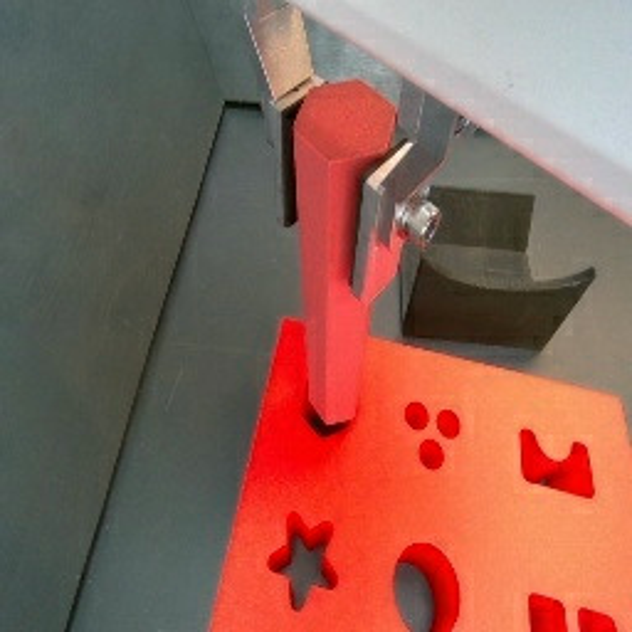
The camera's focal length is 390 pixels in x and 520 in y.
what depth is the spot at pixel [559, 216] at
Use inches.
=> Depth: 15.3 inches.
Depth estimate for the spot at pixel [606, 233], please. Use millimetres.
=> About 380 millimetres from the camera.
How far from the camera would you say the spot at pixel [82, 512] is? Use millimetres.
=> That's 253 millimetres.
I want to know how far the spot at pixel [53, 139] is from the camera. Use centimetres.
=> It's roughly 29.1 centimetres from the lens.
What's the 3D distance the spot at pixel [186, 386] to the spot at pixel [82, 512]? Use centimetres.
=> Approximately 9.4 centimetres.
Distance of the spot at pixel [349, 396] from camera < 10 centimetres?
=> no
